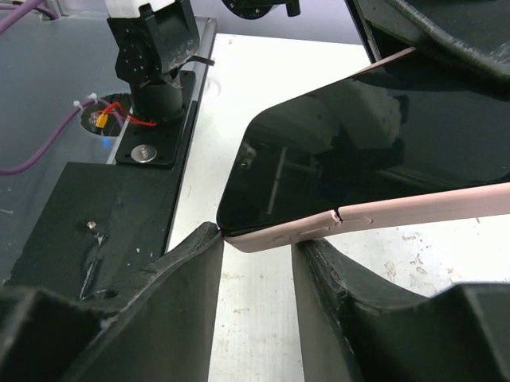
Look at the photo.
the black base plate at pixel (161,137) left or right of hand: left
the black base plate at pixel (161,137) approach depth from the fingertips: 25.0 cm
